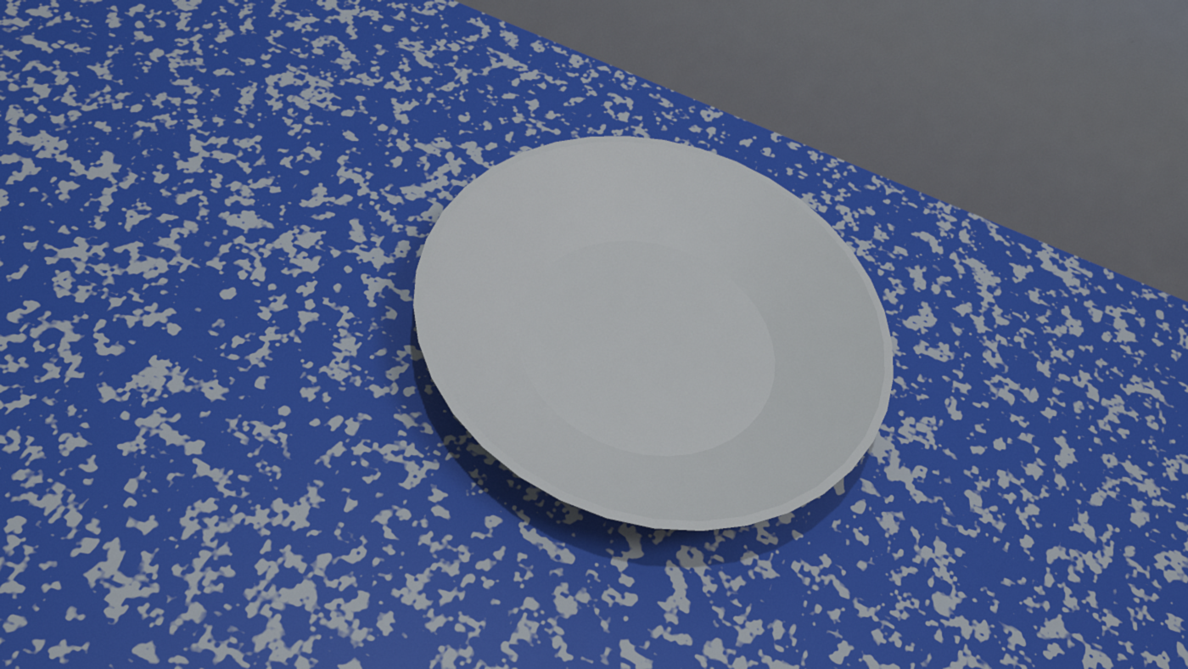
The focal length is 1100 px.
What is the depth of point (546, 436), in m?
0.34
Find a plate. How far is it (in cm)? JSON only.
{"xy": [653, 333], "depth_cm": 38.3}
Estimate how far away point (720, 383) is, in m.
0.38
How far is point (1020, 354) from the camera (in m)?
0.41
